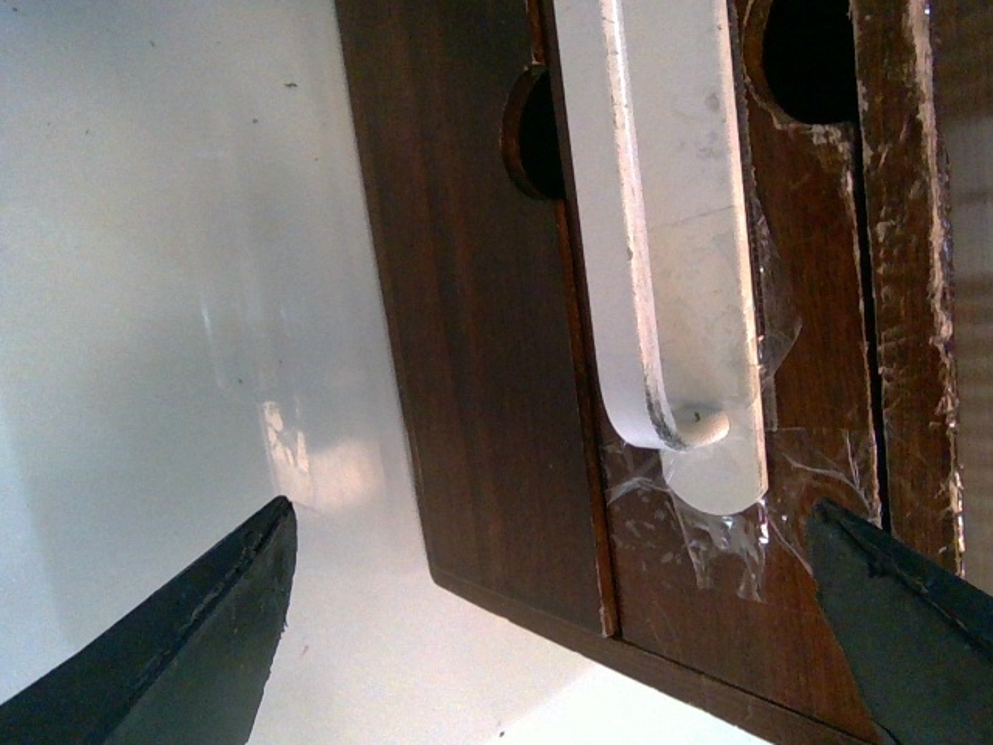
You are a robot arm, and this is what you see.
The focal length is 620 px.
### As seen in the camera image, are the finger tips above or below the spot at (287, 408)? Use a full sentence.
In the camera image, the finger tips are below the spot at (287, 408).

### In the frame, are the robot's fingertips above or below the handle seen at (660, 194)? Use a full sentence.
In the frame, the robot's fingertips are below the handle seen at (660, 194).

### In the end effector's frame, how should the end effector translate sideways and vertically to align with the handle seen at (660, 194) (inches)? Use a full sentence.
To line the gripper up with the handle seen at (660, 194) in its own frame, it should move 1.2 in right and 1.4 in up.

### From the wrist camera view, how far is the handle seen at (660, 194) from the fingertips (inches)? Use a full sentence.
The distance from the fingertips to the handle seen at (660, 194) is 3.2 in.

